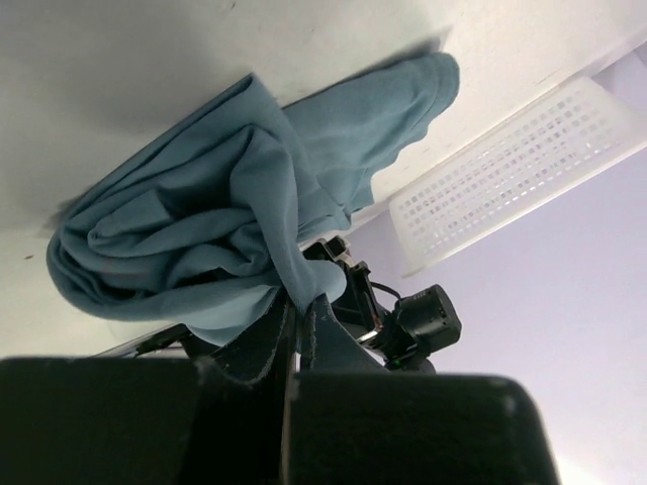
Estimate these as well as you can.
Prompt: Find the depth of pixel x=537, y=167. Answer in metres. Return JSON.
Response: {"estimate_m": 0.462}

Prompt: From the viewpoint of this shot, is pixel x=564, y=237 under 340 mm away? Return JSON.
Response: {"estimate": false}

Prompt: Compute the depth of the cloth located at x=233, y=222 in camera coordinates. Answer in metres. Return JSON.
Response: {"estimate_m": 0.143}

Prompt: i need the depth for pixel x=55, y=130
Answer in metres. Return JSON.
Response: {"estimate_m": 0.095}

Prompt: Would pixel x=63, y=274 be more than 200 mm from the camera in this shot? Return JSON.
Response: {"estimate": false}

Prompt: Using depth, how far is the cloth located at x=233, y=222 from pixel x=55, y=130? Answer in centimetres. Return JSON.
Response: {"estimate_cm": 6.2}

